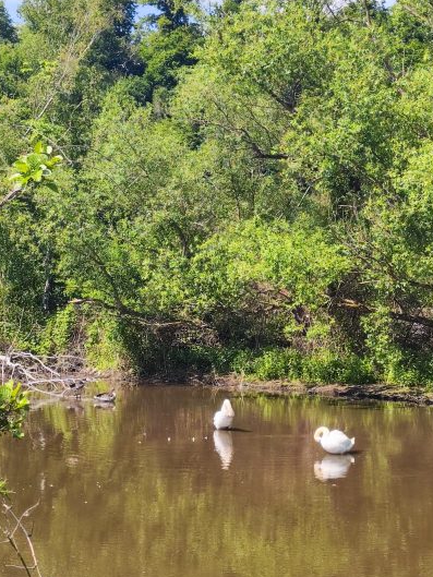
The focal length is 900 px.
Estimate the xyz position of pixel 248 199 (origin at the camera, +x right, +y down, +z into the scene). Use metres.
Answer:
(0.93, -2.63, 26.58)

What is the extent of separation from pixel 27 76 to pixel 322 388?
85.3 feet

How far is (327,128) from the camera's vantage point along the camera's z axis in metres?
21.2

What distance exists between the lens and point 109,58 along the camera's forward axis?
51.2 metres

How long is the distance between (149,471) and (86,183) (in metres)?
13.6

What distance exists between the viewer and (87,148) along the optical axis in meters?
28.3

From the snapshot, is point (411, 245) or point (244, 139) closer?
point (411, 245)

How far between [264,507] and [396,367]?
1000cm

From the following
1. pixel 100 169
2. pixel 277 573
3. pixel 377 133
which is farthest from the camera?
pixel 100 169

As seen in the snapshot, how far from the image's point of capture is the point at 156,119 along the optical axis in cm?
4178

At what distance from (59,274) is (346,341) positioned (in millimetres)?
9454

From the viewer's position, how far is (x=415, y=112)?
19.9 m

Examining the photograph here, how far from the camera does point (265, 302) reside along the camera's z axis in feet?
79.0

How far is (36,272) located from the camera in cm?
2837

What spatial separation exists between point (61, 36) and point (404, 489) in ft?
94.3

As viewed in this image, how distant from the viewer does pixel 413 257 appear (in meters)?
19.2

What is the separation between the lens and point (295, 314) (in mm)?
24013

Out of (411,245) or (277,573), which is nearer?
(277,573)

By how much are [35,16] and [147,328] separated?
2064cm

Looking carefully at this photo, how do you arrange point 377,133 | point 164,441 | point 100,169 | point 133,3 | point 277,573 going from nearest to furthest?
point 277,573
point 164,441
point 377,133
point 100,169
point 133,3

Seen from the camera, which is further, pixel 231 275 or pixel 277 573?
pixel 231 275

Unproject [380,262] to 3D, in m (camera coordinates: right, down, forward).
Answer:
(3.65, -0.58, 20.16)

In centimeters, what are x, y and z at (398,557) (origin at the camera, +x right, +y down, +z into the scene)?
(203, 300, 1007)
